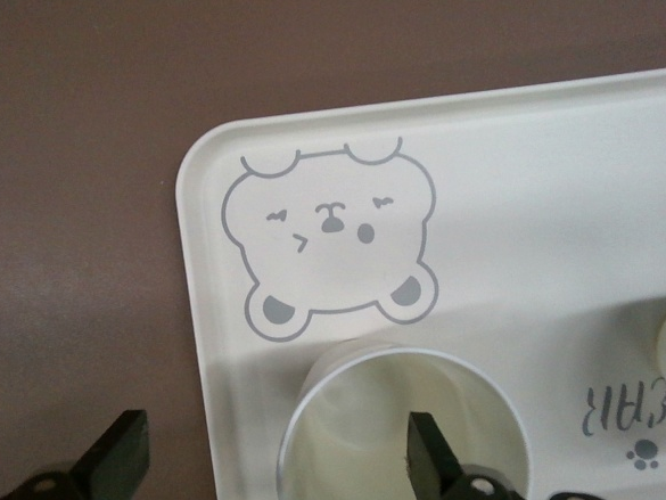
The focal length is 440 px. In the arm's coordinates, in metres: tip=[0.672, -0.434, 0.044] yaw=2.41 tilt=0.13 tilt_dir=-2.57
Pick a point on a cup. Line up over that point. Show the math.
Cup: pixel (343, 485)
Where the gripper would land: (277, 436)
Error right in the image ~ 0.028 m
Error up in the image ~ -0.034 m
Image right, in the arm's axes = (cos(yaw), sin(yaw)) = (cos(2.41), sin(2.41)) = (-0.744, 0.668)
Image up, in the arm's axes = (-sin(yaw), cos(yaw)) = (-0.668, -0.744)
Move = error right * image right + error up * image up = 0.028 * (-0.744, 0.668) + (-0.034) * (-0.668, -0.744) = (0.002, 0.044) m
New position = tip + move = (0.672, -0.434) + (0.002, 0.044) = (0.674, -0.390) m
Length of the move = sqrt(0.002**2 + 0.044**2) = 0.044 m
Already lined up (within 0.02 m)? 0.044 >= 0.02, so no
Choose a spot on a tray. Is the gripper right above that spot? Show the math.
Tray: pixel (485, 229)
Where the gripper would land: (277, 436)
Error right in the image ~ 0.101 m
Error up in the image ~ 0.082 m
Image right, in the arm's axes = (cos(yaw), sin(yaw)) = (cos(2.41), sin(2.41)) = (-0.744, 0.668)
Image up, in the arm's axes = (-sin(yaw), cos(yaw)) = (-0.668, -0.744)
Move = error right * image right + error up * image up = 0.101 * (-0.744, 0.668) + 0.082 * (-0.668, -0.744) = (-0.130, 0.006) m
New position = tip + move = (0.672, -0.434) + (-0.130, 0.006) = (0.542, -0.428) m
Length of the move = sqrt((-0.130)**2 + 0.006**2) = 0.130 m
Lined up (within 0.02 m)? 0.130 >= 0.02, so no
